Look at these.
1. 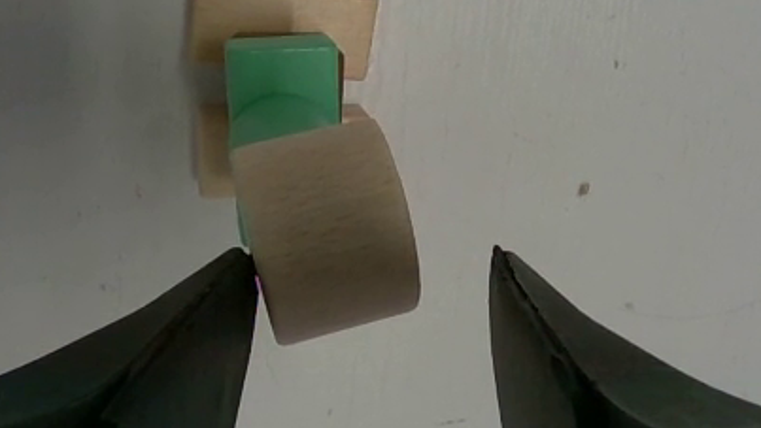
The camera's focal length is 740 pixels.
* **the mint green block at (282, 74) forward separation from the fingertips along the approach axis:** 6.9 centimeters
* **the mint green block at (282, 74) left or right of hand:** left
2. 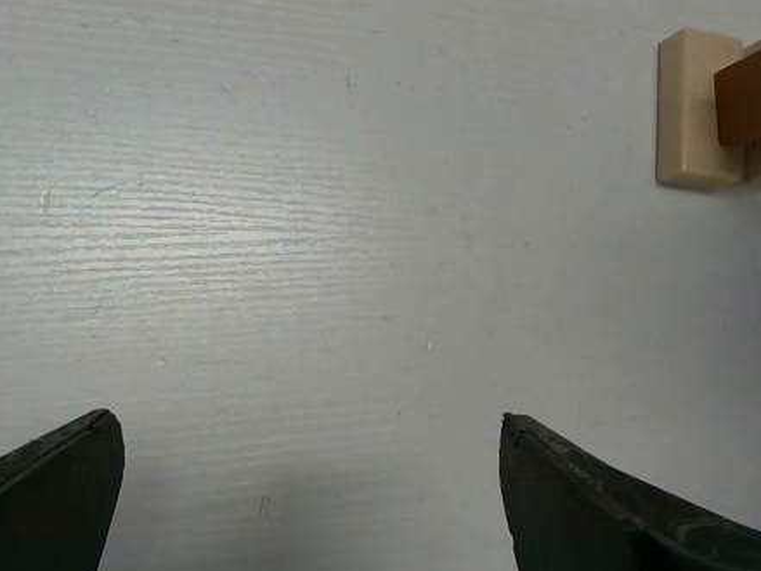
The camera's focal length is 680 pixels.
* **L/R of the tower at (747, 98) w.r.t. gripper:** right
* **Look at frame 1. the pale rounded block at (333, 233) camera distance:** 13.5 centimeters
